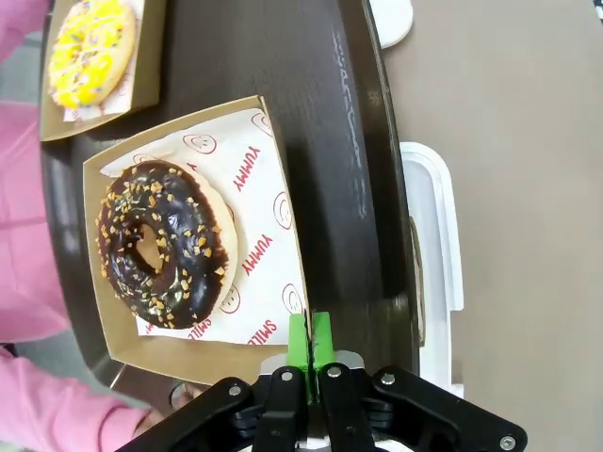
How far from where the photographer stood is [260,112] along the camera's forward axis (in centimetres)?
14.7

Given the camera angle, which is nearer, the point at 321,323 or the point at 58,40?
the point at 321,323

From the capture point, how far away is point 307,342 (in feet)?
0.416

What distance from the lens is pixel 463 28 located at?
30.1cm

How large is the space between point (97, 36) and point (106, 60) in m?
0.025

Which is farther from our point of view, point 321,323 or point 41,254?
point 41,254

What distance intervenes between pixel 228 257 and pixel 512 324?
340 millimetres

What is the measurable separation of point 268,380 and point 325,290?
8.4 cm

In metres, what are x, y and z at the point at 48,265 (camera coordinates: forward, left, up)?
(0.400, 0.369, -0.050)

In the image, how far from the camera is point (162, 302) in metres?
0.163

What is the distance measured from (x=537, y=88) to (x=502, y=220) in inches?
6.08

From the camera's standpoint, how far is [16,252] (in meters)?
0.356

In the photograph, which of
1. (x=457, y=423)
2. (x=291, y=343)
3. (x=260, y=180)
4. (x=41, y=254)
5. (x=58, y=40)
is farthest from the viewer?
(x=41, y=254)

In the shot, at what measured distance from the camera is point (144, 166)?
0.531ft

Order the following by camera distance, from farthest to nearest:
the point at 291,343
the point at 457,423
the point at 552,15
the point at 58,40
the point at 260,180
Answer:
the point at 552,15
the point at 58,40
the point at 260,180
the point at 291,343
the point at 457,423

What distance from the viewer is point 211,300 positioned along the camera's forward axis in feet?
0.522

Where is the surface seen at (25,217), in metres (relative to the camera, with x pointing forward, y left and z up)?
(0.371, 0.391, 0.018)

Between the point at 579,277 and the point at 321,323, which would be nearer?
the point at 321,323

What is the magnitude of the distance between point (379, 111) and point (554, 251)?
0.297 metres

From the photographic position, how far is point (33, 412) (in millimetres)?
242

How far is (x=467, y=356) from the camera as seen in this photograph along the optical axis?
0.353 m

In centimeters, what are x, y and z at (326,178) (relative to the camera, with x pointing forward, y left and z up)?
(17.1, -1.3, 2.6)

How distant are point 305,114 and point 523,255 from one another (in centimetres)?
29.5
